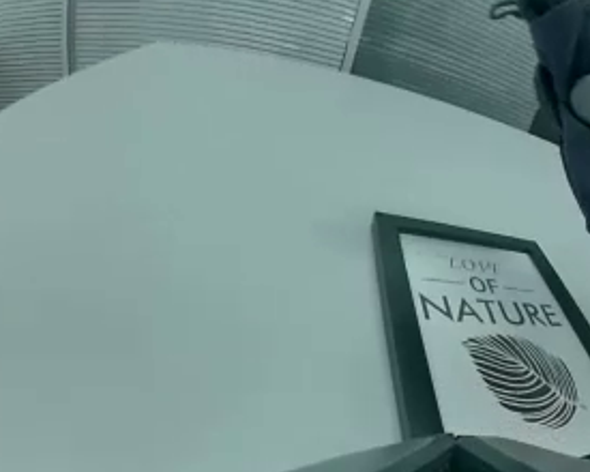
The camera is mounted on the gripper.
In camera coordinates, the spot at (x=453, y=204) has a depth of 27 cm.
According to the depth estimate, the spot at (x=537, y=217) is 28 cm from the camera.
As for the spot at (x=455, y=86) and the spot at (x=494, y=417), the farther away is the spot at (x=455, y=86).
